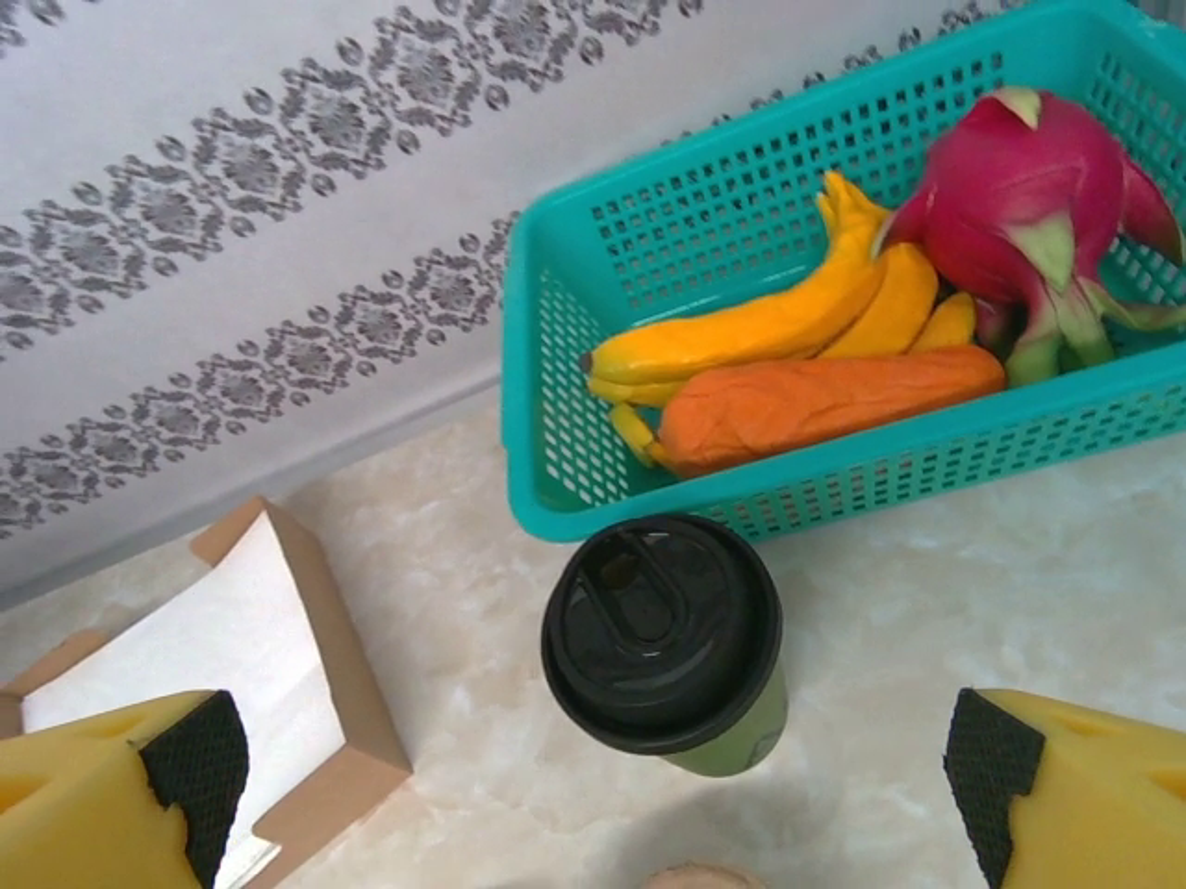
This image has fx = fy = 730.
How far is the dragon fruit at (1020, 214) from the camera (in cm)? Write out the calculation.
Physical size ≈ 13.0 cm
Edge pixels: (946, 135), (1123, 324)
Size in the image = √((1123 - 946)² + (324 - 135)²) = 259 px
Distance = focal length × physical size / size in the image = 730 × 13.0 / 259 = 36.6 cm
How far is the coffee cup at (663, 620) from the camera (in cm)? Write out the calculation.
Physical size ≈ 8.3 cm
Edge pixels: (663, 515), (663, 758)
Size in the image = 758 - 515 = 243 px
Distance = focal length × physical size / size in the image = 730 × 8.3 / 243 = 24.9 cm
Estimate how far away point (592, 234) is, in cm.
47.4
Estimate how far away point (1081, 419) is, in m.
0.31
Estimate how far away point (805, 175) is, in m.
0.45
